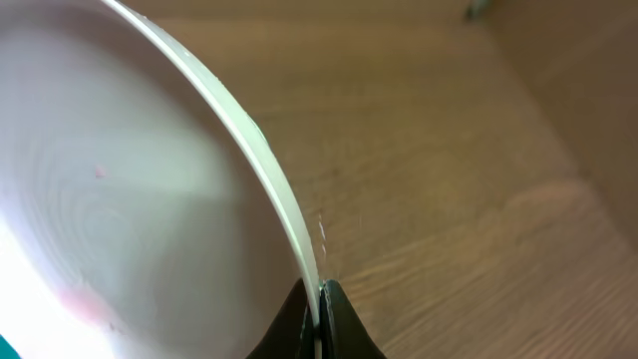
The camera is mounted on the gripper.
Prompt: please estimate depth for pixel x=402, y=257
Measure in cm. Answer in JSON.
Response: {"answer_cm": 38.6}

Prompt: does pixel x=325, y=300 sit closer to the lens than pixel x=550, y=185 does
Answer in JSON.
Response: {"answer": true}

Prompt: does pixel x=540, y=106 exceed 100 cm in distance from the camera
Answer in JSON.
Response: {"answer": false}

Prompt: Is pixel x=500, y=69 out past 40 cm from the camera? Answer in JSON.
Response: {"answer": true}

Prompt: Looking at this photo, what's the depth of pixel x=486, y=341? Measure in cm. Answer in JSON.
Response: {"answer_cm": 38.2}

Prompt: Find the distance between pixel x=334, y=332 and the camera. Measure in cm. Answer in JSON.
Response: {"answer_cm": 6.2}

